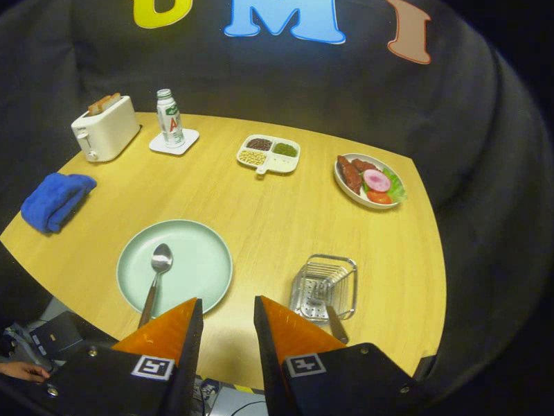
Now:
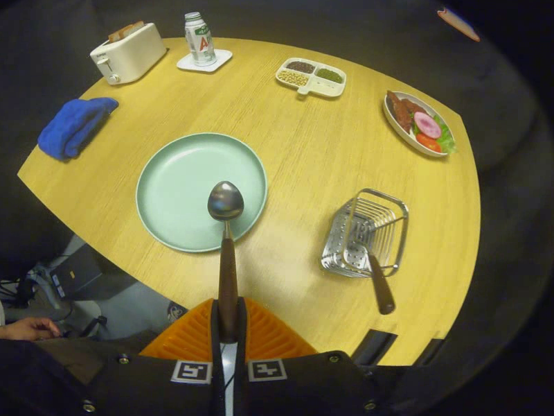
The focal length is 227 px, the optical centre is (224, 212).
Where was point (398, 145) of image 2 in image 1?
[350, 207]
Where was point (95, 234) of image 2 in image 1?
[79, 302]
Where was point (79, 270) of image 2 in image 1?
[59, 335]
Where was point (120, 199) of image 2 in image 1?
[101, 275]
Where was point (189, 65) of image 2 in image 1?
[160, 147]
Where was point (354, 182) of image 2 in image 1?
[311, 248]
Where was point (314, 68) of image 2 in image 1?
[271, 144]
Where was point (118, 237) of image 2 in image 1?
[102, 307]
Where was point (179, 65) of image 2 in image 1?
[151, 146]
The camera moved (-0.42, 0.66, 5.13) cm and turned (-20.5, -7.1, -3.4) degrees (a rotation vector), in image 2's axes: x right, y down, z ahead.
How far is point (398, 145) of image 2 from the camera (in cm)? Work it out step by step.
In image 1: (350, 207)
Lens distortion: too large to triangulate
Depth by eye ≈ 33.0 cm
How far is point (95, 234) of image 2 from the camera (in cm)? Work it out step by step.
In image 1: (79, 302)
Lens distortion: too large to triangulate
Depth by eye ≈ 35.0 cm
